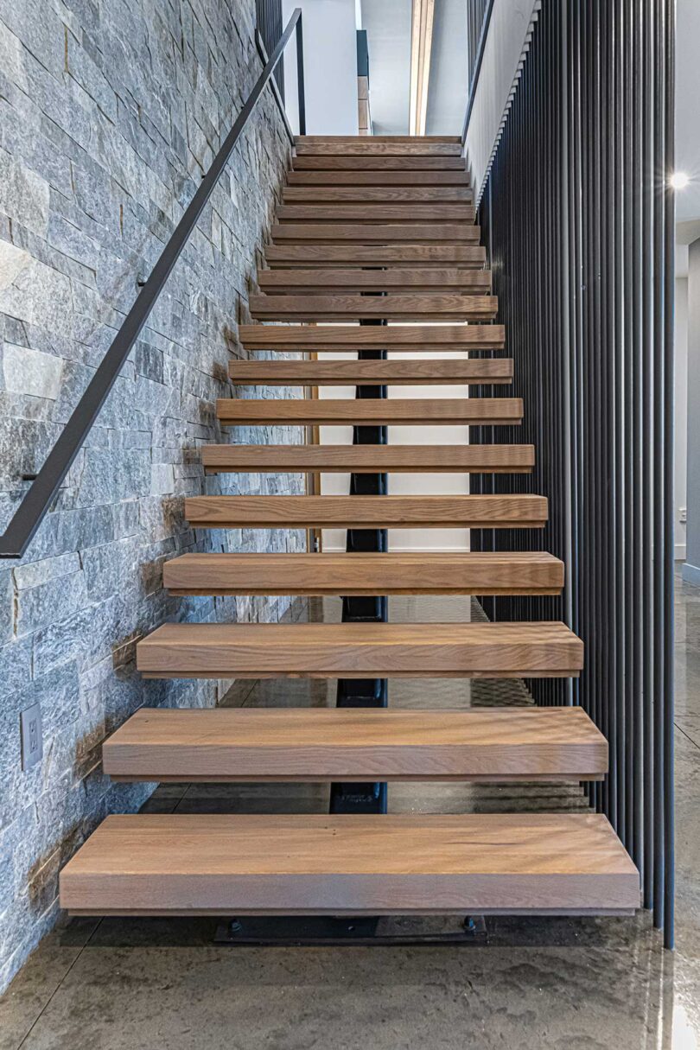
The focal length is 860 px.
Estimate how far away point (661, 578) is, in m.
1.615
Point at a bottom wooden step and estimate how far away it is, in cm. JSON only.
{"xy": [351, 868], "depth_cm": 153.1}
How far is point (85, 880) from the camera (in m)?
1.527
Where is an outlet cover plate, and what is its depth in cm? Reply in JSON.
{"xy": [30, 736], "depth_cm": 158.8}
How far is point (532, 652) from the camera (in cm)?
188.2
